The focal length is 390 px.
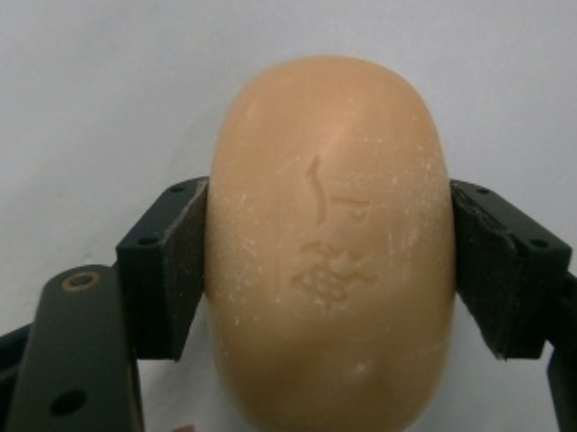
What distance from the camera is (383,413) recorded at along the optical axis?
0.258ft

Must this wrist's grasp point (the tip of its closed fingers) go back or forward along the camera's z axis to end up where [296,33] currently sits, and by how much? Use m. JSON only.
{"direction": "forward", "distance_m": 0.018}

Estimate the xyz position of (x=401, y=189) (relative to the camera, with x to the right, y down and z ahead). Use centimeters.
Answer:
(2.4, -0.5, 8.1)

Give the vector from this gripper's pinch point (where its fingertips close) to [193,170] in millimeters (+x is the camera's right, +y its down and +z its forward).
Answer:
(-37, -9, 12)

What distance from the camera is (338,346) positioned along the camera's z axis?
76 millimetres

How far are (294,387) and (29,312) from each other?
8.3cm

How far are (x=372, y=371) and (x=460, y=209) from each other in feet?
0.136

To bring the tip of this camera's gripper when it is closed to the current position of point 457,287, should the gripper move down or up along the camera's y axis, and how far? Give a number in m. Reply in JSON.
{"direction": "down", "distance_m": 0.022}

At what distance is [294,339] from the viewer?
0.076m

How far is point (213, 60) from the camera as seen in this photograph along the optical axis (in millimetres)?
124

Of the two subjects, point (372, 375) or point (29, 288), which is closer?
point (372, 375)

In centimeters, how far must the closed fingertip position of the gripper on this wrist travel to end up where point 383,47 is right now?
5.7

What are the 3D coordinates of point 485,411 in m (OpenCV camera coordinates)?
(0.056, 0.055, 0.108)

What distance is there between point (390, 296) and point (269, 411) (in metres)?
0.034

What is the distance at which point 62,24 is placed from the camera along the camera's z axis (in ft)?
0.413

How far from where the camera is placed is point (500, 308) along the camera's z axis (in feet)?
0.248

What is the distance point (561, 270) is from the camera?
0.226 feet

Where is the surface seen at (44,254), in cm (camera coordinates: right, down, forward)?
(-7.1, 1.1, 11.6)

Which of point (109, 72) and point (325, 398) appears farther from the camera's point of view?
point (109, 72)

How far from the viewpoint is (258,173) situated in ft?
0.273

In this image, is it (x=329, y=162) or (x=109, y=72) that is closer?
(x=329, y=162)

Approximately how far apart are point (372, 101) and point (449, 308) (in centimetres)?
4.9

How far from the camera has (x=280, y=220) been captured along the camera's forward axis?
3.12 inches

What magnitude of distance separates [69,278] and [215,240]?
1.12 inches
